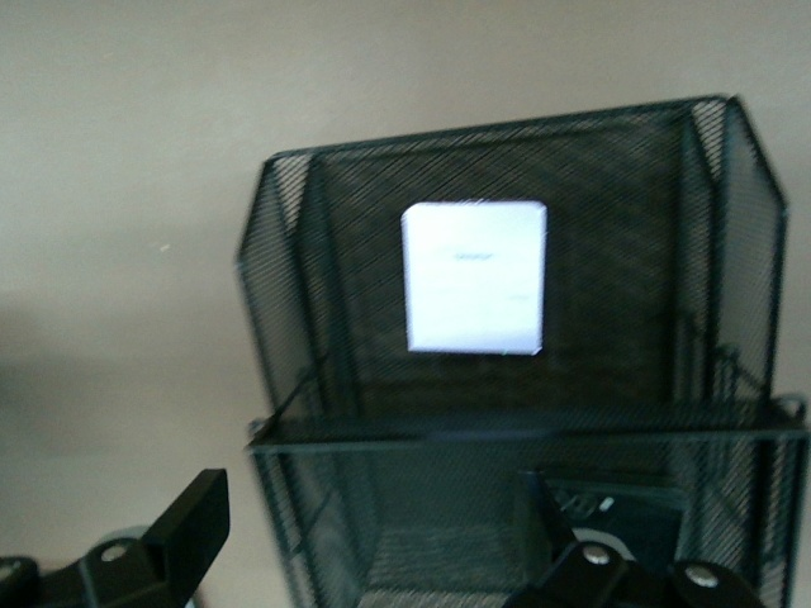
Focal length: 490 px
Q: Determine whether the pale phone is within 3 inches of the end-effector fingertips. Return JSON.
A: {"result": false}
